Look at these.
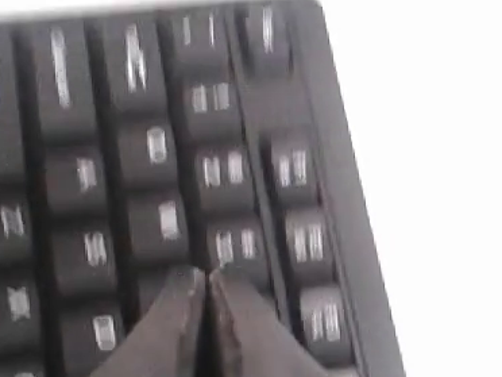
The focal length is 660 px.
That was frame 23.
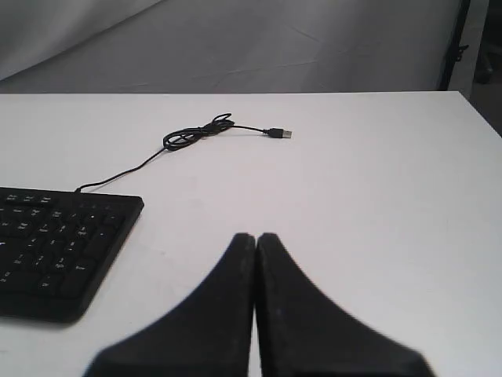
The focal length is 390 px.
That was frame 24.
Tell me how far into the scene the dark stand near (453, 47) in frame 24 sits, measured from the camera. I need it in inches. 41.6 inches
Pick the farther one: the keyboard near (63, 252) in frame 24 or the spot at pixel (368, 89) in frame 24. The spot at pixel (368, 89) in frame 24
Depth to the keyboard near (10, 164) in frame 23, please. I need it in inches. 6.3 inches
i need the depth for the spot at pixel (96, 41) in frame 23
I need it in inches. 6.9 inches
